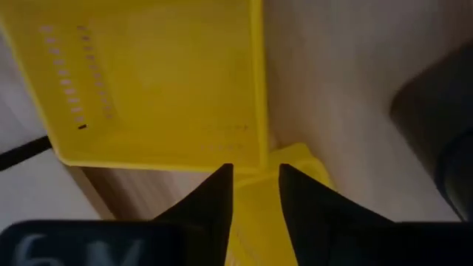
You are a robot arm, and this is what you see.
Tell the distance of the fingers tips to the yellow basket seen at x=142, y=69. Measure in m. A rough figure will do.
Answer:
Approximately 0.15 metres.
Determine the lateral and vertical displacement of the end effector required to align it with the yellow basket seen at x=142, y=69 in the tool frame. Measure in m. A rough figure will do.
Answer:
Left: 0.09 metres and up: 0.04 metres.
